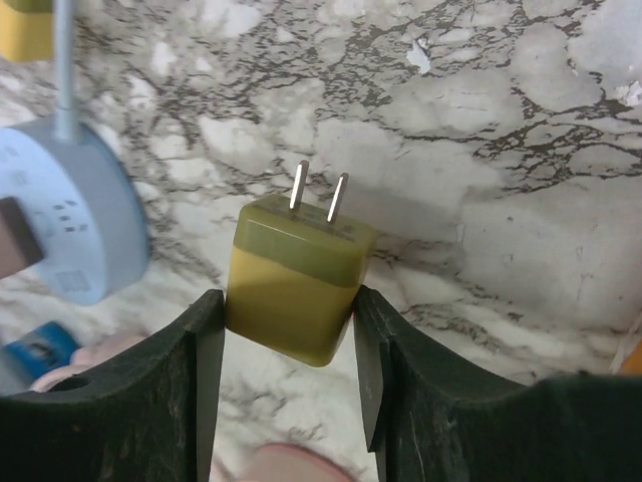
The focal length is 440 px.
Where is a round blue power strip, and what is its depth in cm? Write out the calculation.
Position in the image: (66, 181)
Endpoints: (23, 123), (119, 288)
Span in the image = sqrt((119 - 23)**2 + (288 - 123)**2) = 191 px
Actual span ~ 9.7 cm
Depth = focal length * actual span / span in the image = 440 * 9.7 / 191 = 22.3 cm
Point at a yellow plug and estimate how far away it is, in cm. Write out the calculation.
Position in the image: (302, 248)
Endpoints: (233, 238), (362, 280)
Span in the image = sqrt((362 - 233)**2 + (280 - 238)**2) = 136 px
Actual span ~ 4.0 cm
Depth = focal length * actual span / span in the image = 440 * 4.0 / 136 = 12.9 cm
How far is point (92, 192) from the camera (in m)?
0.215
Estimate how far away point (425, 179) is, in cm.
14.5
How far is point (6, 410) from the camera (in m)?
0.041
